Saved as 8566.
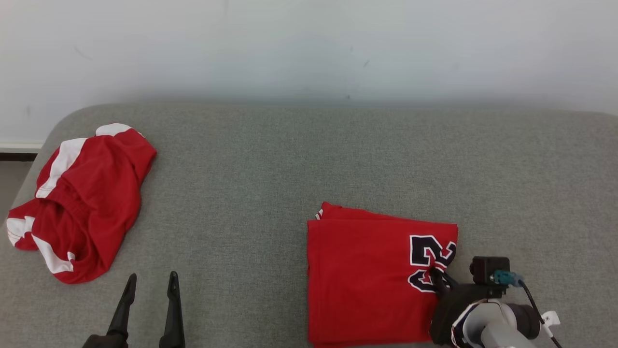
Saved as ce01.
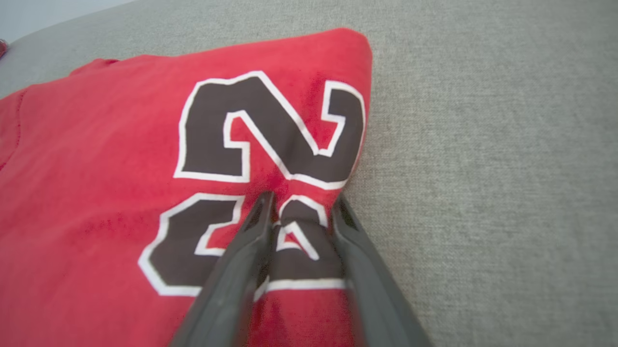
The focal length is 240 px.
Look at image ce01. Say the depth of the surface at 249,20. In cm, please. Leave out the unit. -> 18.1
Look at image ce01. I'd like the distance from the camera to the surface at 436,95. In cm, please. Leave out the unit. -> 11.2
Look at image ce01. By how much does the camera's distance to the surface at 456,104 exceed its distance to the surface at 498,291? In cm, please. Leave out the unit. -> 2.9
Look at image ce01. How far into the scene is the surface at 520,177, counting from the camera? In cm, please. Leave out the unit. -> 9.0
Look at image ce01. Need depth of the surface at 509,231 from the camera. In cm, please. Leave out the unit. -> 8.4
